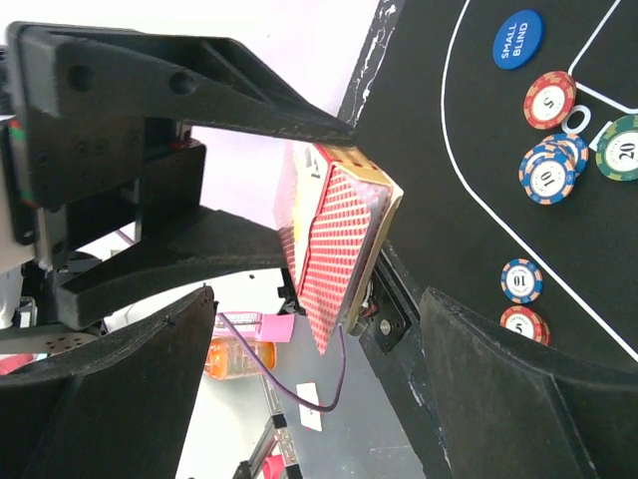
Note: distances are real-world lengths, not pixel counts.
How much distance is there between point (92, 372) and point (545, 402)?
0.260 ft

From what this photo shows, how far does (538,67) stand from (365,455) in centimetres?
53.9

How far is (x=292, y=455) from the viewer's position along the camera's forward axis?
2.689 ft

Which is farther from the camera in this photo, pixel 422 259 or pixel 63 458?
pixel 422 259

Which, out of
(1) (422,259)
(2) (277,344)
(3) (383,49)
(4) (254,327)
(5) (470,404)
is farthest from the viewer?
(2) (277,344)

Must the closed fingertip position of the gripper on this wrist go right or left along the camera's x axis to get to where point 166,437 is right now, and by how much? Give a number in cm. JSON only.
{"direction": "left", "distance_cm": 3.9}

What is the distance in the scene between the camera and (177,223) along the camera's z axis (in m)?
0.20

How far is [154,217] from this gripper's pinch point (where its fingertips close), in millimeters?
91

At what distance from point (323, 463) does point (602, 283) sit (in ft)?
1.91

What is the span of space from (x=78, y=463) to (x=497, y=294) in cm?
37.3

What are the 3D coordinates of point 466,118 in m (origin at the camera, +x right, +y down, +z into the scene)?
(0.154, -0.131, 0.409)

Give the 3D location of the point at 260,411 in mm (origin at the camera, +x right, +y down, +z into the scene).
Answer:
(-157, 447, 1036)

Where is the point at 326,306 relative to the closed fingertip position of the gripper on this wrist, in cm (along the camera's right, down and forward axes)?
(0.4, 0.5, 0.5)

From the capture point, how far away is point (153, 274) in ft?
0.57

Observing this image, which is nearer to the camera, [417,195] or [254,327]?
[417,195]

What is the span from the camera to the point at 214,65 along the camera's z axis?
16.3cm

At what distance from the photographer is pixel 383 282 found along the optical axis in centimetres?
52.8

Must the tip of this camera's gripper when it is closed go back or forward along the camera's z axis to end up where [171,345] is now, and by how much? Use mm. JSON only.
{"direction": "back", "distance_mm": 44}

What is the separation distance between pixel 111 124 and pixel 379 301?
0.44m

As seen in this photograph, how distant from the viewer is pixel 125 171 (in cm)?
15.9

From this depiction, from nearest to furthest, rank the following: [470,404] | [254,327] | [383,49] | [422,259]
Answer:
[470,404] → [422,259] → [383,49] → [254,327]

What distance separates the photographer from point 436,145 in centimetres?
44.7

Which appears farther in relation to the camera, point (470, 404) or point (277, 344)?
point (277, 344)

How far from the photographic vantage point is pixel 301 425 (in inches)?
30.67

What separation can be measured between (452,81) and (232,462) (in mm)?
1063

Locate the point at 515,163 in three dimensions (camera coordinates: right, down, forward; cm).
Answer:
(18.0, -7.4, 35.7)

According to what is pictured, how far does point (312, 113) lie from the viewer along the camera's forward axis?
17.0cm
